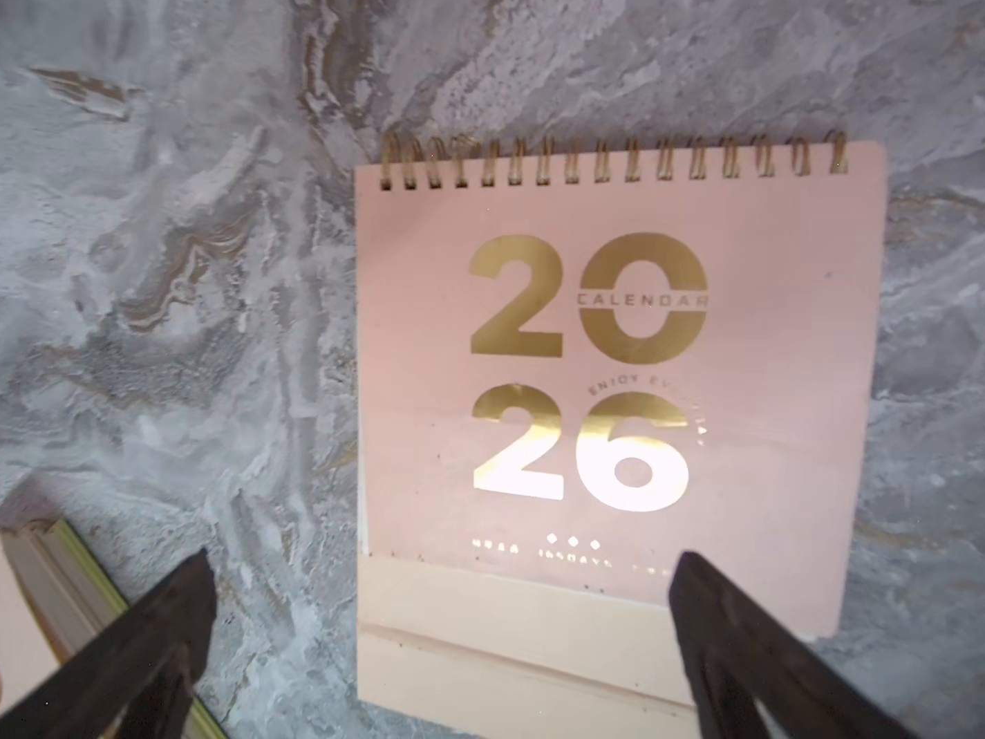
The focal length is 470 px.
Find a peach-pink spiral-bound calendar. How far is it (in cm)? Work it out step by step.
Location: (617, 314)
Endpoints: (621, 150), (621, 599)
Span in pixels = 599 - 150 = 449 px
Real span ~ 13.5 cm
Distance from the camera = focal length * real span / span in pixels = 470 * 13.5 / 449 = 14.1 cm
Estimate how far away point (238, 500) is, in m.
0.207
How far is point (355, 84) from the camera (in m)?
0.166
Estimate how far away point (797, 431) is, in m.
0.132
